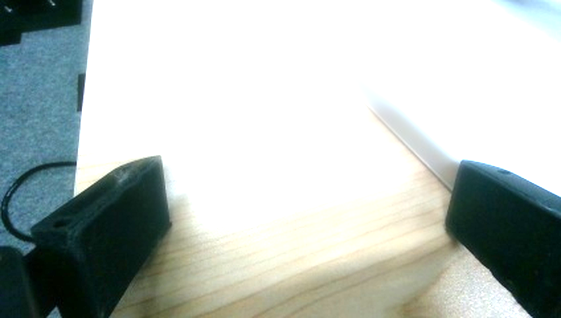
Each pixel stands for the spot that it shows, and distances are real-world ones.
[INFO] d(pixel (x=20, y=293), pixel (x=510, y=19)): 20 centimetres
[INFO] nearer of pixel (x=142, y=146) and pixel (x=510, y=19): pixel (x=142, y=146)
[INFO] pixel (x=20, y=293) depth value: 5 centimetres
